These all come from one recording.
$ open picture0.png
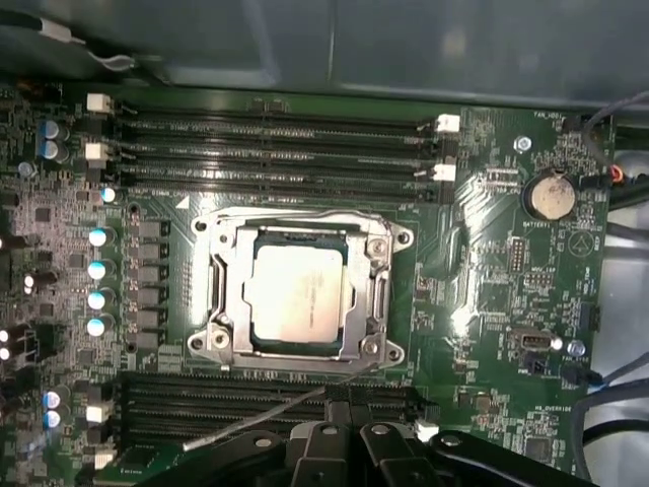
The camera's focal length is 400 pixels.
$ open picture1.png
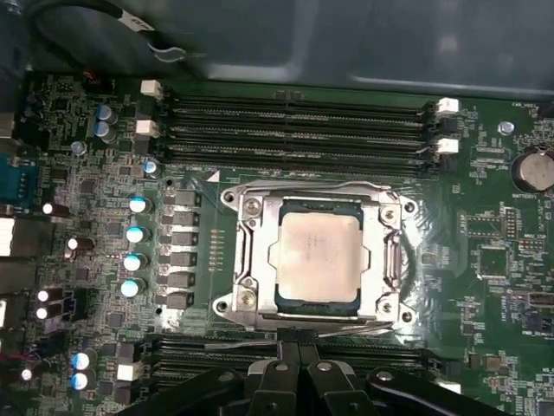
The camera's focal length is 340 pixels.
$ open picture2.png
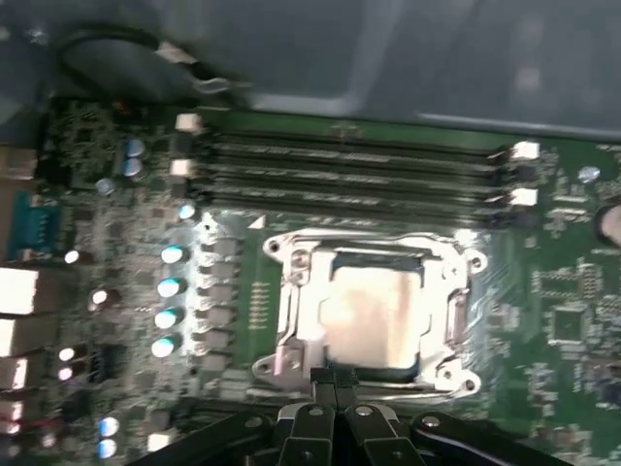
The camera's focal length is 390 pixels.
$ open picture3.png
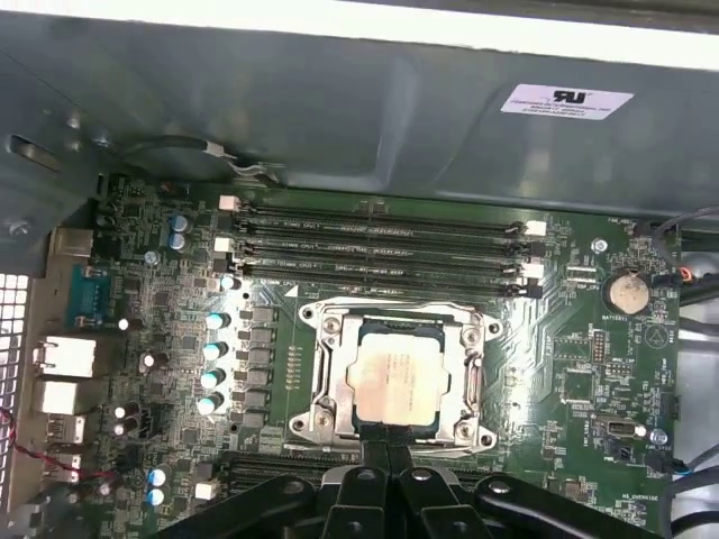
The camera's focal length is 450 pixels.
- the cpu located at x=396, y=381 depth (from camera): 8.6 inches
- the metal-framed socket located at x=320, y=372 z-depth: 8.8 inches
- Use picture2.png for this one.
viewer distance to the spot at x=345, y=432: 4.3 inches
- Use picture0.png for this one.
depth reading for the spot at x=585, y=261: 7.5 inches
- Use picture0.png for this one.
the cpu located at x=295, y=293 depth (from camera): 7.2 inches
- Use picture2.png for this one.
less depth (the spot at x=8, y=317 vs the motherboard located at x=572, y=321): The spot at x=8, y=317
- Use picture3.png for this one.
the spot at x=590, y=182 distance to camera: 7.5 inches
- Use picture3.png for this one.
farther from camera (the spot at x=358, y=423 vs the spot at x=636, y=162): The spot at x=358, y=423
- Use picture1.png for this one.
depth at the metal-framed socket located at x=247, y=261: 6.8 inches
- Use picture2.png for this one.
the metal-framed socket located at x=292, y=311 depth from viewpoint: 6.9 inches
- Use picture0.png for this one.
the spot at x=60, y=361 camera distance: 7.6 inches
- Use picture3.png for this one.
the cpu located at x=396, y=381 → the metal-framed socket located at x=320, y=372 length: 1.5 inches
